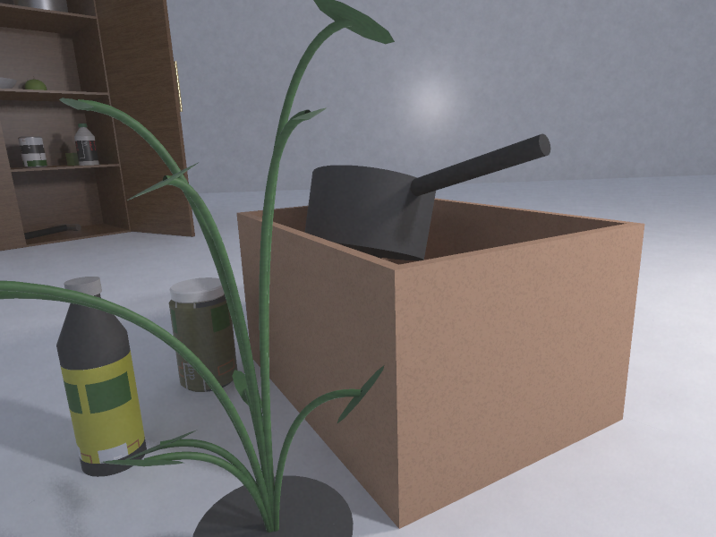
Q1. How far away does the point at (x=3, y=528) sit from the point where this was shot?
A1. 0.414 metres.

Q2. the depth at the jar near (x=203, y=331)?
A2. 0.608 metres.

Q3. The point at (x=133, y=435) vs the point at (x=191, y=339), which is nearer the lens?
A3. The point at (x=133, y=435).

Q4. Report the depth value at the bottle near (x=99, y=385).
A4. 0.454 metres.

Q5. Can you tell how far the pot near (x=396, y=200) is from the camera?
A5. 0.582 metres.

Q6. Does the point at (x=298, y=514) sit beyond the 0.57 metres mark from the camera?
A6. No.

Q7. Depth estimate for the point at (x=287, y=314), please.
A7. 0.557 metres.

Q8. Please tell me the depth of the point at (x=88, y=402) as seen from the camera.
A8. 0.455 metres.

